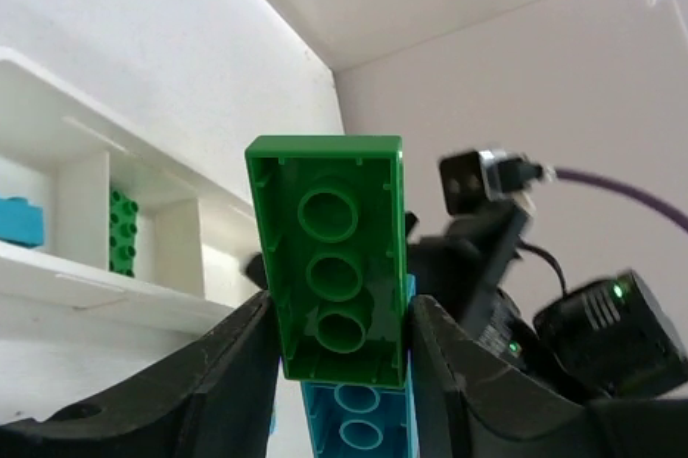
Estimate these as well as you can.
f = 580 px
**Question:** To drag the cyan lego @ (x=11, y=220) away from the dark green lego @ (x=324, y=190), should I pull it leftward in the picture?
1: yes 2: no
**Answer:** 1: yes

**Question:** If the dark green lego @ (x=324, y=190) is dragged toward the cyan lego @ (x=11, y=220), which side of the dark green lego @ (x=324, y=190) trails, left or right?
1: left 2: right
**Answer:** 2: right

